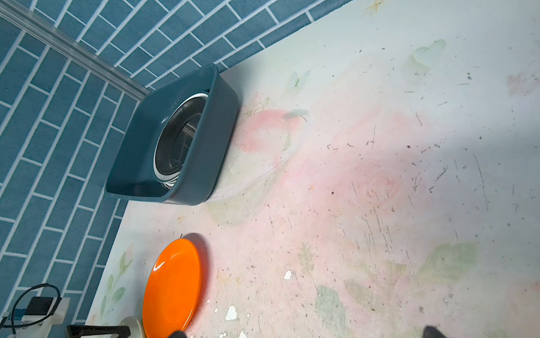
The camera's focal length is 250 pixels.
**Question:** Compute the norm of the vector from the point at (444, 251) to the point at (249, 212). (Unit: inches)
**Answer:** 10.1 in

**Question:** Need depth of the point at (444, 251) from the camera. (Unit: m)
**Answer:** 0.193 m

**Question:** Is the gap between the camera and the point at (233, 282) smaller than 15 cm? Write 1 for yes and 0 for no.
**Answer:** 0

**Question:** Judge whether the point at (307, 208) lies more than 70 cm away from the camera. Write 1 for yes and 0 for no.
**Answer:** 0

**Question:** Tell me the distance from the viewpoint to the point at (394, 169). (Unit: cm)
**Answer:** 25.3 cm

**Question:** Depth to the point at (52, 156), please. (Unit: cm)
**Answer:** 66.5 cm

